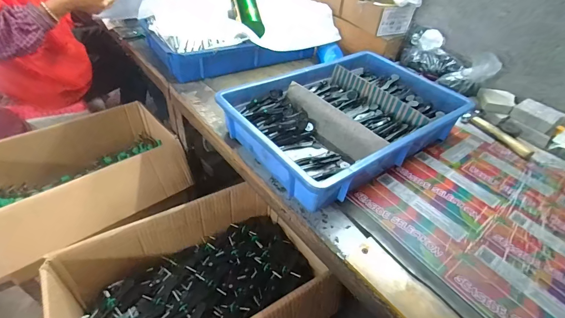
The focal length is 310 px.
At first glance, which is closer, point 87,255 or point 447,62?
point 87,255

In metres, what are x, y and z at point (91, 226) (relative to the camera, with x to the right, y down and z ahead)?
(-0.445, 0.157, 0.718)

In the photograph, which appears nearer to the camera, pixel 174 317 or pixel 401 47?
pixel 174 317

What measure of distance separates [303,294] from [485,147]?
19.72 inches

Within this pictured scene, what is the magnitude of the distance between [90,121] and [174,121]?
0.292 m

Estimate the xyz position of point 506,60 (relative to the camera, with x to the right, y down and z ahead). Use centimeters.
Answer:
(54.7, -24.0, 75.2)

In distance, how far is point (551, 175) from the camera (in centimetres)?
63.1

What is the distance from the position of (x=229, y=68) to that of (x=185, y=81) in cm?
11.3

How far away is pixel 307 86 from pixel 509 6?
514 mm

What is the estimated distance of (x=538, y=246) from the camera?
18.80 inches

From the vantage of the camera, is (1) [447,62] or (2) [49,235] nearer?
(2) [49,235]

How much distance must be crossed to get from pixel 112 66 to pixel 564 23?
1.383 m

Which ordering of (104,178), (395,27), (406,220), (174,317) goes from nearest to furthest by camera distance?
(406,220), (174,317), (104,178), (395,27)

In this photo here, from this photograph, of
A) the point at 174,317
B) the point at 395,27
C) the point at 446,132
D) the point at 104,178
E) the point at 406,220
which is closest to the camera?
the point at 406,220

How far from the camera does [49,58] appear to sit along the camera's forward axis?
0.872 m

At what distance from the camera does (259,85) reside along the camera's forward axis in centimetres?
60.5

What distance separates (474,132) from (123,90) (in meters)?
1.244

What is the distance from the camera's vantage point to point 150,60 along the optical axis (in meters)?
0.837

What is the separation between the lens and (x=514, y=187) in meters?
0.576

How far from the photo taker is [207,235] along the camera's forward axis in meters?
0.725

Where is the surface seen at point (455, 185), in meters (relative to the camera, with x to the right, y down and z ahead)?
(0.314, 0.047, 0.557)

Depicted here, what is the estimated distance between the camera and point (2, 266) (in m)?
0.627

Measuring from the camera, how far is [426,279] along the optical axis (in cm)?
40.4
